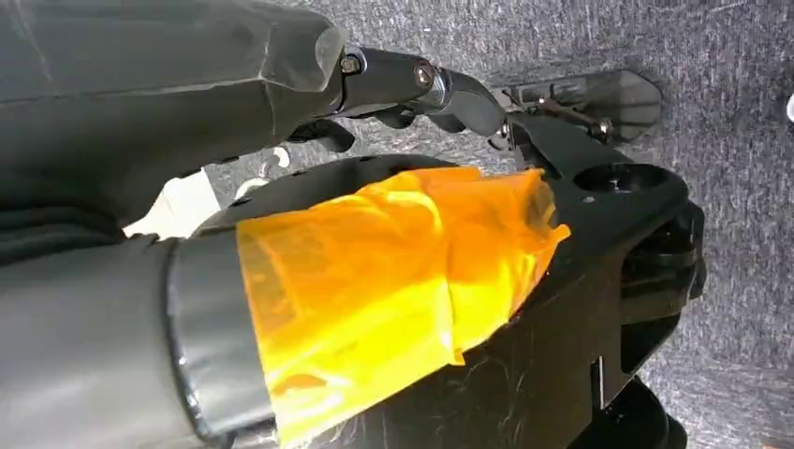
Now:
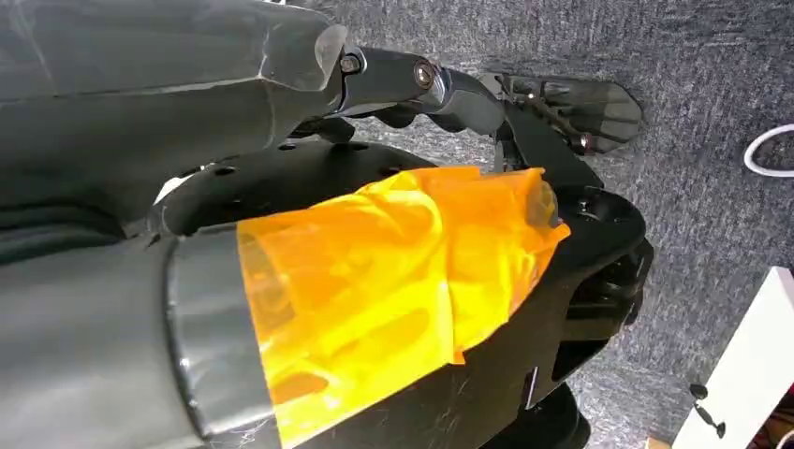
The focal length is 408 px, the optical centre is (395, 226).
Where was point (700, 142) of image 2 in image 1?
[733, 108]
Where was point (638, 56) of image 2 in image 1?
[642, 39]
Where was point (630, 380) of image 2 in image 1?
[723, 381]
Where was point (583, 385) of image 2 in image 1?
[670, 395]
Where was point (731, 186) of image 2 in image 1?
[781, 146]
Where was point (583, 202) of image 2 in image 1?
[614, 180]
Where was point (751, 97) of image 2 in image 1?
[776, 51]
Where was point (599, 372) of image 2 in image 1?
[684, 377]
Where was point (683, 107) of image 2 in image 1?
[704, 77]
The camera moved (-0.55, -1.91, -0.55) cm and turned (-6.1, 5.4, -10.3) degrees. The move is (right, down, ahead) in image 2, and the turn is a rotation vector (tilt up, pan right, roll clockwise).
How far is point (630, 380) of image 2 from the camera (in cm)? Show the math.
Match in image 1: (723, 381)
Lens distortion: small
Corrected for the turn = (723, 381) rotated by (6.1, -5.4, 10.3) degrees = (628, 372)
Parallax in y = 372 - 380 = -8 px, too small to triangulate
Depth by eye: about 88.5 cm
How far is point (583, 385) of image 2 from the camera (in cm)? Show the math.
Match in image 1: (670, 395)
Lens distortion: small
Corrected for the turn = (670, 395) rotated by (6.1, -5.4, 10.3) degrees = (581, 377)
Parallax in y = 377 - 385 = -8 px, too small to triangulate
Depth by eye: about 96.3 cm
